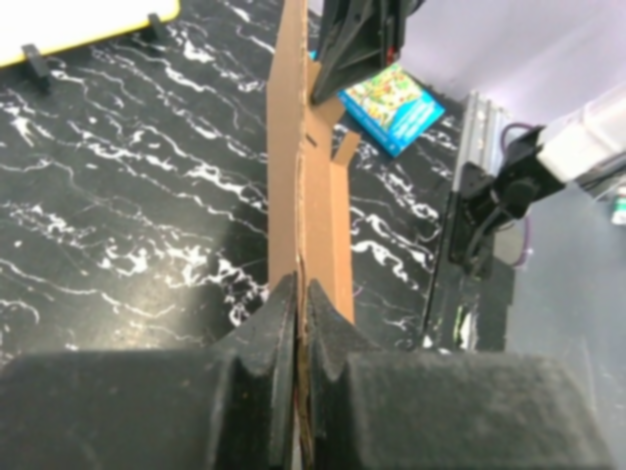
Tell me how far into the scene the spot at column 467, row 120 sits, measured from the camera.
About 27.1 inches.
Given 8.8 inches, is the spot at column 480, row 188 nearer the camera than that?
No.
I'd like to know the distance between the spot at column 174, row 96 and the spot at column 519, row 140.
About 17.2 inches.
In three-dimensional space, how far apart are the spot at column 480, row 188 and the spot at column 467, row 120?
About 7.7 inches.
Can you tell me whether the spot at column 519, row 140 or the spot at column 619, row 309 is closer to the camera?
The spot at column 519, row 140.
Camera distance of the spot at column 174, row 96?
About 18.4 inches.
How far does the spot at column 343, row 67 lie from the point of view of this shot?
About 14.2 inches.
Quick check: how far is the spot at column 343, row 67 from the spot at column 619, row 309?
About 24.5 inches.
